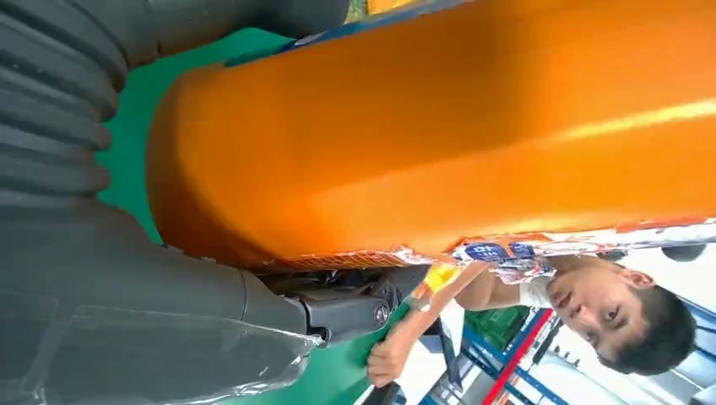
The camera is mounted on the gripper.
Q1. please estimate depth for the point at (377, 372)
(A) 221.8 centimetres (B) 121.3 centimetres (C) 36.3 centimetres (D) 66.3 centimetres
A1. D

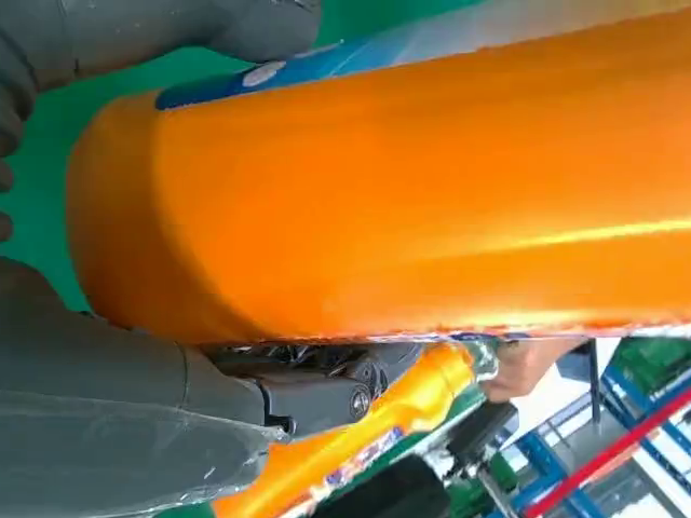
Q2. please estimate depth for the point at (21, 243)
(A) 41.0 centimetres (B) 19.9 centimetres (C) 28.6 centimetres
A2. B

